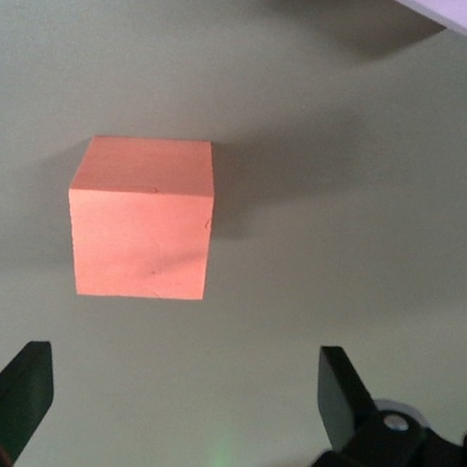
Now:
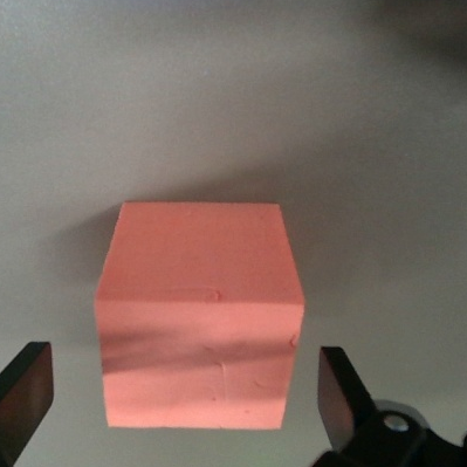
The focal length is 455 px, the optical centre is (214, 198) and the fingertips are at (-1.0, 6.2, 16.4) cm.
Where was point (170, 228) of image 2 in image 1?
[126, 153]
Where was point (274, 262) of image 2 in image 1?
[199, 174]
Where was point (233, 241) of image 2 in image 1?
[172, 162]
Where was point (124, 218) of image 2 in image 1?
[93, 145]
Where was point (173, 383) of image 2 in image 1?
[124, 257]
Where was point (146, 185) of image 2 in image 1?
[110, 125]
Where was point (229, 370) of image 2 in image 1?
[164, 248]
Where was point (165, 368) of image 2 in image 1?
[118, 244]
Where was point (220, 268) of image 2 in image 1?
[160, 176]
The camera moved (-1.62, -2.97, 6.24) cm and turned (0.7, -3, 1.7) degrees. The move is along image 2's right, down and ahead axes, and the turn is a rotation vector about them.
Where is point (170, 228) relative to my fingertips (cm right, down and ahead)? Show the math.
Match in image 1: (126, 153)
Lens distortion: small
Corrected for the turn = (126, 153) rotated by (-0.7, 3, -1.7) degrees = (149, 161)
Disparity in y = 161 - 228 = -67 px
Pixels from centre = 161 - 198 = -37 px
Depth = (focal length × move down - pixels from centre × move ahead) / disparity = (455 × (-2.97) - (-37) × 6.24) / (-67) = (-1351.35 - (-230.88)) / (-67) = -1120.47 / (-67) = 16.7 cm
Right of the camera = (x - centre x) × depth / focal length = (170 - 214) × 16.7 / 455 = -1.6 cm
Down from the camera = (y - centre y) × depth / focal length = (228 - 198) × 16.7 / 455 = 1.1 cm
From the fingertips = (right, down, depth) - fingertips = (-1.6, 1.1, 16.7) - (-1.0, 6.2, 16.4) = (-0.6, -5.1, 0.3) cm
Between the fingers? no
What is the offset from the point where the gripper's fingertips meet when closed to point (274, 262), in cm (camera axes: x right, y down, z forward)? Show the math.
Match in image 1: (199, 174)
Lens distortion: small
Corrected for the turn = (199, 174) rotated by (-0.7, 3, -1.7) degrees = (222, 180)
Disparity in y = 180 - 262 = -82 px
Pixels from centre = 180 - 198 = -18 px
Depth = (focal length × move down - pixels from centre × move ahead) / disparity = (455 × (-2.97) - (-18) × 6.24) / (-82) = (-1351.35 - (-112.32)) / (-82) = -1239.03 / (-82) = 15.1 cm
Right of the camera = (x - centre x) × depth / focal length = (274 - 214) × 15.1 / 455 = 2.0 cm
Down from the camera = (y - centre y) × depth / focal length = (262 - 198) × 15.1 / 455 = 2.1 cm
From the fingertips = (right, down, depth) - fingertips = (2.0, 2.1, 15.1) - (-1.0, 6.2, 16.4) = (3.0, -4.1, -1.3) cm
Between the fingers? no
